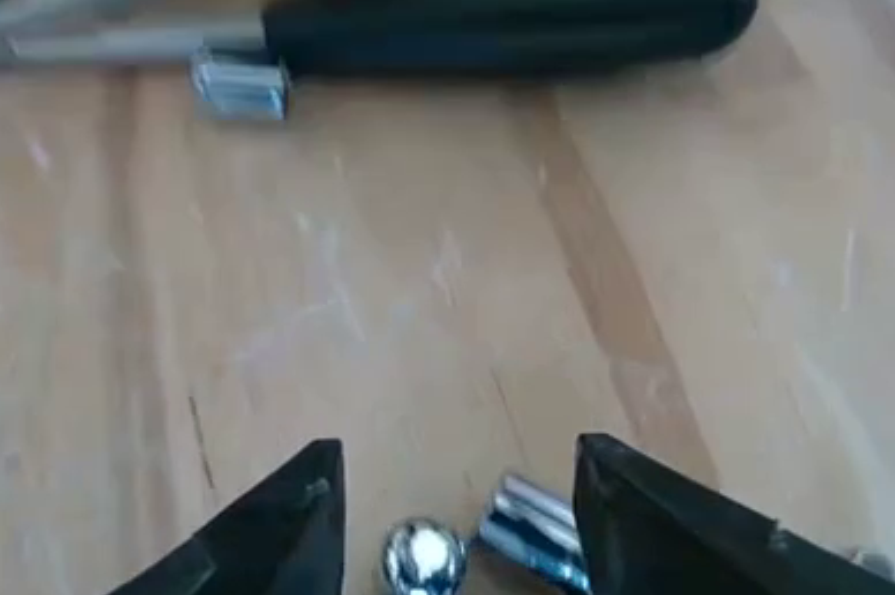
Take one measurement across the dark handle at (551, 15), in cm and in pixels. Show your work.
Real span ≈ 11.4 cm
Edges: (265, 28), (754, 6)
Span in the image = √((754 − 265)² + (28 − 6)²) = 489 px
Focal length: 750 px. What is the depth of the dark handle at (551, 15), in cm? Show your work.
Depth = focal length × real span / span in the image = 750 × 11.4 / 489 = 17.5 cm
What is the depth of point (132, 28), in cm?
18.6
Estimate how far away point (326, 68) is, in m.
0.179
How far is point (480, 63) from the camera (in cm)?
17.8
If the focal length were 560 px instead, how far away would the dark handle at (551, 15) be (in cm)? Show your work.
Depth = focal length × real span / span in the image = 560 × 11.4 / 489 = 13.1 cm
